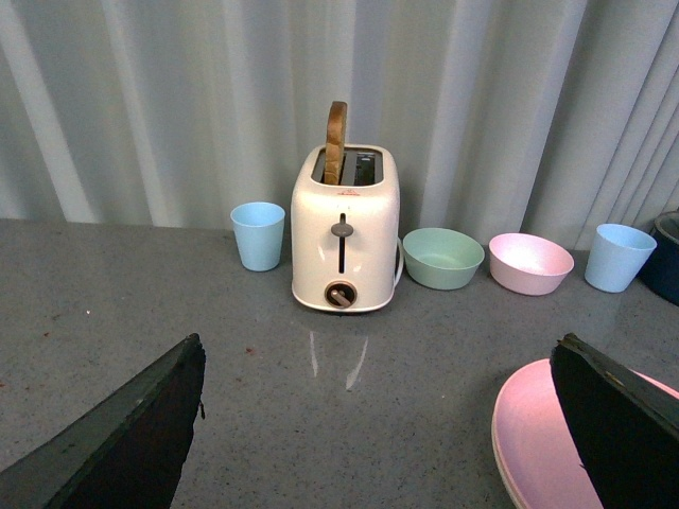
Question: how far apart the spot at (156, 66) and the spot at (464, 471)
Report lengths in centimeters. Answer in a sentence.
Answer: A straight line from the spot at (156, 66) to the spot at (464, 471) would be 65.0 centimeters long.

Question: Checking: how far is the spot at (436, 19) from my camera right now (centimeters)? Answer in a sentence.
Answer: The distance from the camera to the spot at (436, 19) is 56.3 centimeters.

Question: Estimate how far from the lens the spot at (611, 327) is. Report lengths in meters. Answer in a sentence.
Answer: In this image, the depth of the spot at (611, 327) is roughly 0.552 meters.

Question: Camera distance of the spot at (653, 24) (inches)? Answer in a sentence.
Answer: The depth of the spot at (653, 24) is 20.4 inches.

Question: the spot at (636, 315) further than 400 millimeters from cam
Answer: Yes.

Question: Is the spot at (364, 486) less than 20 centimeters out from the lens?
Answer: No.

